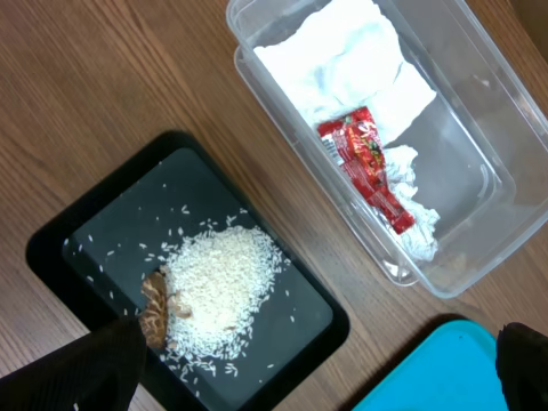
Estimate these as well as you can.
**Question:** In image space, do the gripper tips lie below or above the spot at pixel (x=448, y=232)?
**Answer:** below

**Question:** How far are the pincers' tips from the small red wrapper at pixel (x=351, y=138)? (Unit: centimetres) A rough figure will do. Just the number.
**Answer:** 30

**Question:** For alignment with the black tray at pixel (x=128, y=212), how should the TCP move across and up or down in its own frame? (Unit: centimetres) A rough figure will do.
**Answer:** 20 to the left / 10 down

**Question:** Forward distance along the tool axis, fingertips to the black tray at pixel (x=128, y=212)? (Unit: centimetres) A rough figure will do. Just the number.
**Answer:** 26

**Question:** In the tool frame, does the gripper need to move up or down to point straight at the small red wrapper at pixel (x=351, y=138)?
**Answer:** down

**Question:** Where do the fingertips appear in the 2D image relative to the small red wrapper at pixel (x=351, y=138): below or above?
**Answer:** below

